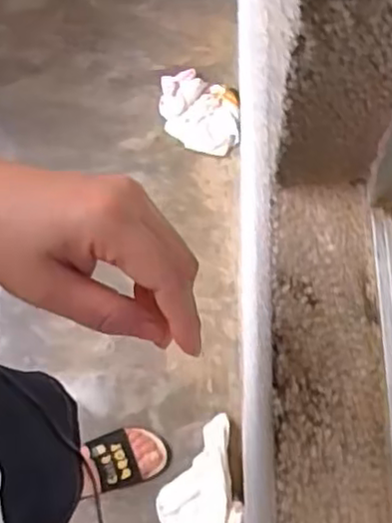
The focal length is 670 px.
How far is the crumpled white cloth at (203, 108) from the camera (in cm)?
145.3
